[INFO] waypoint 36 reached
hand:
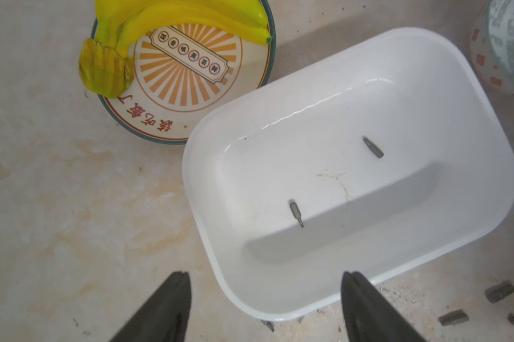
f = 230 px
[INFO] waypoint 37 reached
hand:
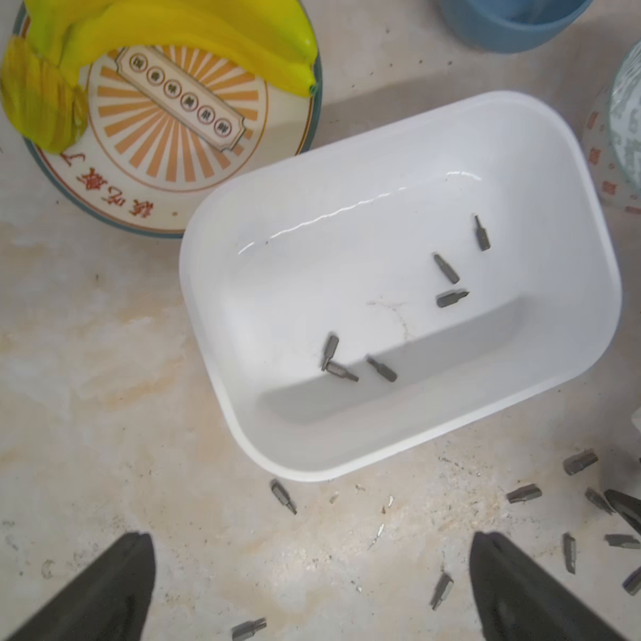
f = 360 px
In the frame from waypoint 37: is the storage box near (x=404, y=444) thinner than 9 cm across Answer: no
